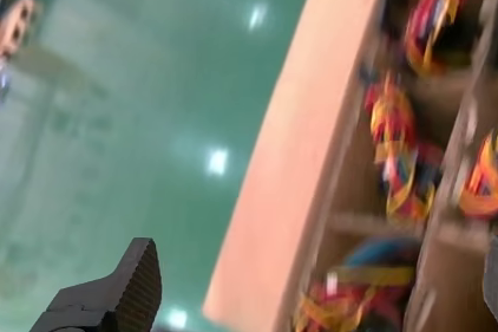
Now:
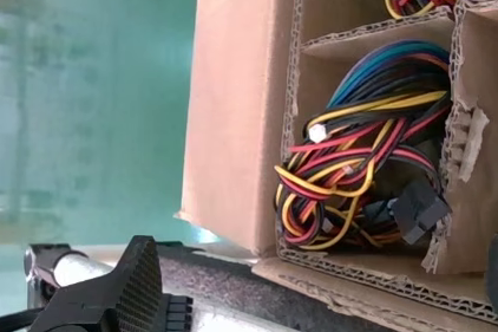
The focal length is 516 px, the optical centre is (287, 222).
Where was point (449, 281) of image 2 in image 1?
out of view
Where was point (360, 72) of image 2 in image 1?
[363, 249]
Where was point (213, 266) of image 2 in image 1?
out of view
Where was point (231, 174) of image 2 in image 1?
[258, 291]
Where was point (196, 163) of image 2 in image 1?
[226, 275]
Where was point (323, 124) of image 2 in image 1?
[335, 277]
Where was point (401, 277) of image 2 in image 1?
out of view
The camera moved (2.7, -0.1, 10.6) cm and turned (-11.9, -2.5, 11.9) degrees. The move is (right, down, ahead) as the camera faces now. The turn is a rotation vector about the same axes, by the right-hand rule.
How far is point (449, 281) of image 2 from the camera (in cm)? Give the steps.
Same point in image 1: out of view, so can't triangulate
Depth: about 18.2 cm
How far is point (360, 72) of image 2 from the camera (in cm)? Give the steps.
Same point in image 1: (363, 249)
Lens distortion: small
Corrected for the turn = (363, 249) rotated by (11.9, 2.5, -11.9) degrees = (380, 123)
Parallax in y = 123 - 72 = 51 px
Pixels from centre = 123 - 222 = -99 px
Depth = (focal length * move down - pixels from centre * move ahead) / parallax = (516 * (-0.1) - (-99) * 10.6) / 51 = (-51.6 - (-1049.4)) / 51 = 997.8 / 51 = 19.6 cm
